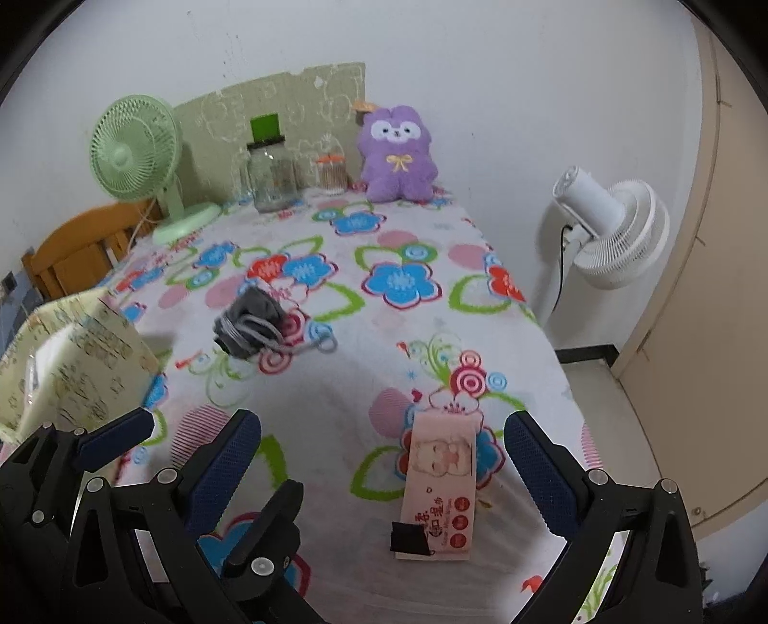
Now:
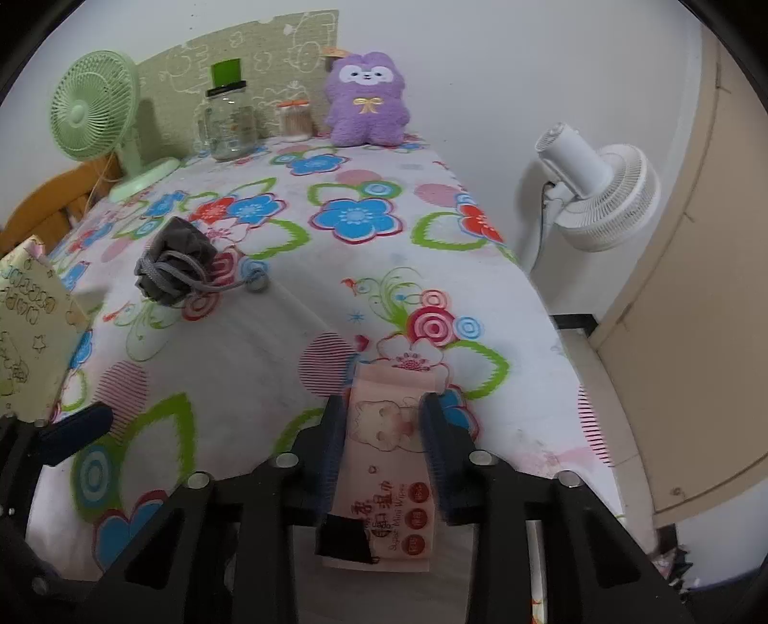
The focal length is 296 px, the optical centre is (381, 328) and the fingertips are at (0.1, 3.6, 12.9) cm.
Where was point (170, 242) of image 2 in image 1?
[250, 308]
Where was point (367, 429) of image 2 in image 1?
[424, 461]
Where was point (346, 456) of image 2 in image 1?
[409, 481]
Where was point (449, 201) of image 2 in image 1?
[478, 263]
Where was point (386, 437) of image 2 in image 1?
[438, 466]
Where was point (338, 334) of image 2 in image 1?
[398, 388]
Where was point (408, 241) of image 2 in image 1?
[447, 306]
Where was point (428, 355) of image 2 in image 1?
[467, 404]
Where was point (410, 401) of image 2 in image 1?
[455, 438]
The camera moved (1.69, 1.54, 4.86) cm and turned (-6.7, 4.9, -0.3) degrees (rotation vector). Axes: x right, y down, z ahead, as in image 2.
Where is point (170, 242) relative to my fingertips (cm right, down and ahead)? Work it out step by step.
In image 1: (250, 308)
Lens distortion: too large to triangulate
Depth: about 14.7 cm
Right of the camera: about -13.4 cm
Down from the camera: about -5.5 cm
From the fingertips = (right, down, depth) - fingertips = (-13.4, -5.5, 14.7) - (0.1, 3.6, 12.9) = (-13.5, -9.1, 1.8) cm
Between the fingers? no
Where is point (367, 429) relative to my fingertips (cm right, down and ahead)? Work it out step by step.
In image 1: (424, 461)
Lens distortion: too large to triangulate
Depth: about 11.6 cm
Right of the camera: about -0.6 cm
Down from the camera: about 4.1 cm
From the fingertips = (right, down, depth) - fingertips = (-0.6, 4.1, 11.6) - (0.1, 3.6, 12.9) = (-0.7, 0.5, -1.3) cm
Between the fingers? yes
